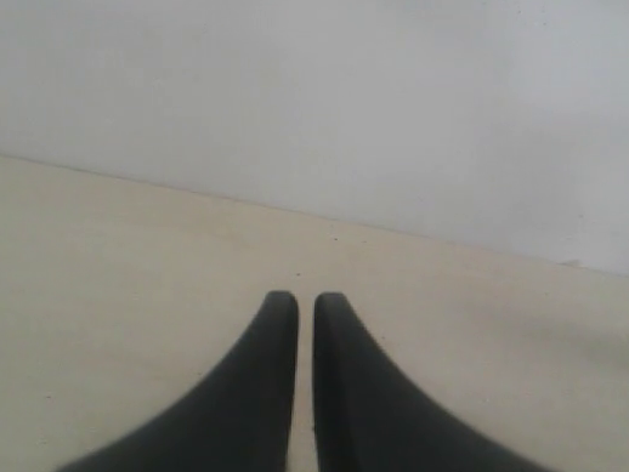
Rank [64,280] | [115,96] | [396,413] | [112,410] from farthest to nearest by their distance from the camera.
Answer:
[115,96] → [64,280] → [112,410] → [396,413]

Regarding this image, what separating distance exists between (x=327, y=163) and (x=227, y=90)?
13.0cm

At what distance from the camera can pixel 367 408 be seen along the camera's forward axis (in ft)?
0.24

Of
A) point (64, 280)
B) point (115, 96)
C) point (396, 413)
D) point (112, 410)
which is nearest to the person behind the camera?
point (396, 413)

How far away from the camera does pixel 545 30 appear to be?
0.56m

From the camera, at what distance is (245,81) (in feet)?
1.93

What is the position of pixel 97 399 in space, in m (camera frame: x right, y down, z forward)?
(-0.131, 0.099, 0.373)

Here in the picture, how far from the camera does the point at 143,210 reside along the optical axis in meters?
0.60

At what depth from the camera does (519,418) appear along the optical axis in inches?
17.25

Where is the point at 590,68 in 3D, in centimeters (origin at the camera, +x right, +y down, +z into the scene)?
(27.3, -16.6, 58.4)

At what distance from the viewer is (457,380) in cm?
46.2

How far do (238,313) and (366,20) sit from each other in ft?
0.98

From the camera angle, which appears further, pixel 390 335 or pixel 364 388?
pixel 390 335

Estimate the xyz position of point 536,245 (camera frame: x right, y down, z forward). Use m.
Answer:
(0.255, 0.011, 0.693)

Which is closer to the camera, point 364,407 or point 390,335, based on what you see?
point 364,407

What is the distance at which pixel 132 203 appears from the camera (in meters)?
0.61

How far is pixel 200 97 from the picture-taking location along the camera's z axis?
1.952 feet

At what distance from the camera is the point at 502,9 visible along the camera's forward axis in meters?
0.55

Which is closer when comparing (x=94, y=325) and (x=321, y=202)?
(x=94, y=325)

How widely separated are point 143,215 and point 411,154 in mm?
282

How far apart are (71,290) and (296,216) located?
265mm

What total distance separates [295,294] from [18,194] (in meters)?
0.29

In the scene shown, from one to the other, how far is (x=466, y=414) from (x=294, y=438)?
129 mm
